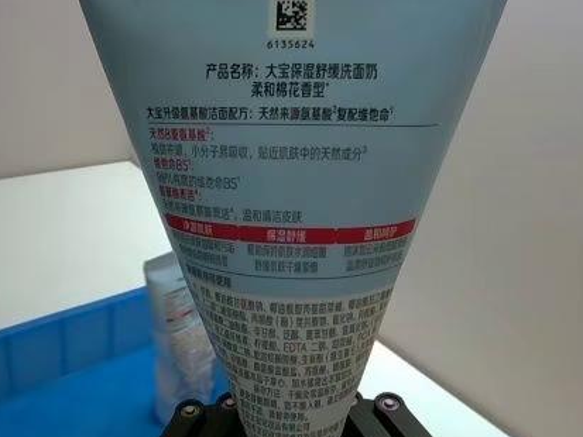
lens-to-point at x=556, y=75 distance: 44 cm.
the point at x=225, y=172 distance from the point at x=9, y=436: 43 cm.
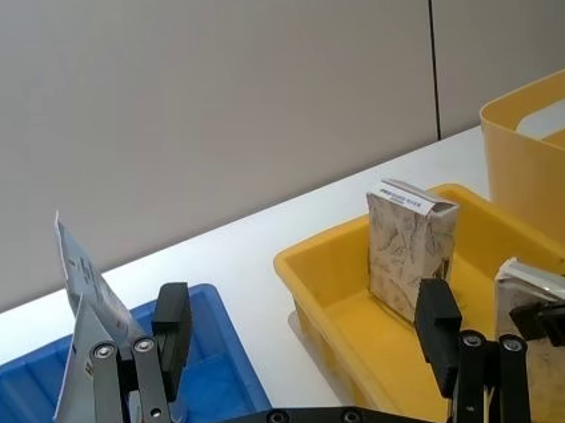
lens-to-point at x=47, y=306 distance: 56 cm.
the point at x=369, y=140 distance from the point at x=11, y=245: 44 cm.
